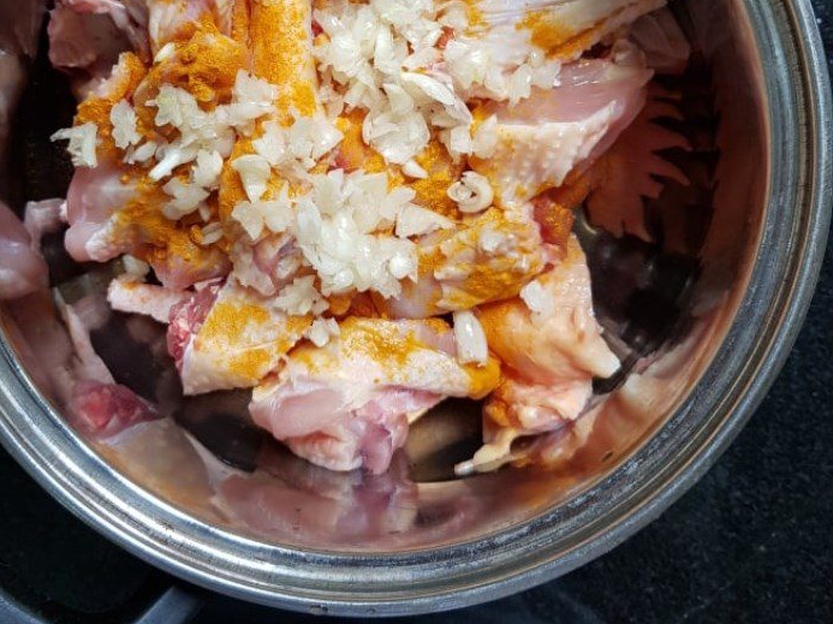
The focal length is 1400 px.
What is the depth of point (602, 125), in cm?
39.4
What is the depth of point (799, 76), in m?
0.35
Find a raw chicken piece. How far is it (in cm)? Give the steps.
Location: (364, 390)
Edge pixels: (261, 426), (494, 361)
Span in the image = sqrt((494 - 261)^2 + (426 - 361)^2) = 242 px
Physical span: about 6.9 cm
Distance = focal length * physical span / span in the image = 1400 * 6.9 / 242 = 39.9 cm
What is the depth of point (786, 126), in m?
0.36
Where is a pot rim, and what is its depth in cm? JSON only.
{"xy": [76, 450], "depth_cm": 37.9}
